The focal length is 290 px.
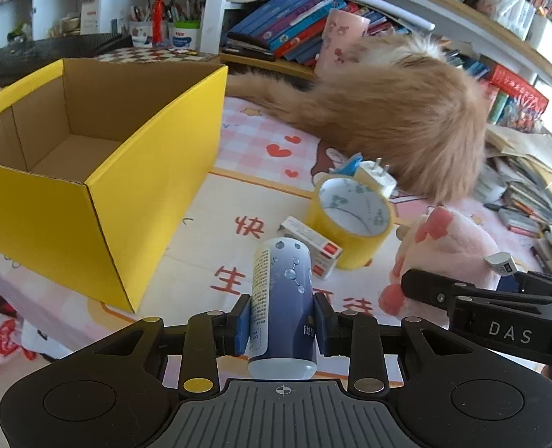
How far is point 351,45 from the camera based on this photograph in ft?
1.628

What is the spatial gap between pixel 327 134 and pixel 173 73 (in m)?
0.239

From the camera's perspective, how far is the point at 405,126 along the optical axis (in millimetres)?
327

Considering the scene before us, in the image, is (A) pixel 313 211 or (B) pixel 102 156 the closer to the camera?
(A) pixel 313 211

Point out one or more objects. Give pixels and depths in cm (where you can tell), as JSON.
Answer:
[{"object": "small white box", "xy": [314, 245]}, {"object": "blue bottle", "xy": [283, 303], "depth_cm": 12.5}, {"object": "furry orange animal", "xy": [392, 116], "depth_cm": 33.2}]

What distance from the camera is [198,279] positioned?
8.69 inches

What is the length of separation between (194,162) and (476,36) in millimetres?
786

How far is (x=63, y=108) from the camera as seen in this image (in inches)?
11.50

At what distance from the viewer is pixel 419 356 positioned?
2.59 inches

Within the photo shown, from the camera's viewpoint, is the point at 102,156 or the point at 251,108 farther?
the point at 251,108

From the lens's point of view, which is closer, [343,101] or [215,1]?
[343,101]

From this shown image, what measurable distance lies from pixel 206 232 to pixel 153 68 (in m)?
0.187

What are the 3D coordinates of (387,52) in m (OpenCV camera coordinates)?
(0.185, -0.291, 0.402)

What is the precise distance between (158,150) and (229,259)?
0.358 ft

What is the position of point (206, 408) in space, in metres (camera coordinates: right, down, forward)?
(-0.015, 0.039, 0.052)

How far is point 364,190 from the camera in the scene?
289 millimetres

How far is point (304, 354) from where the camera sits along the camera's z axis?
11.1 centimetres

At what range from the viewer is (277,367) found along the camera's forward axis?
10.8cm
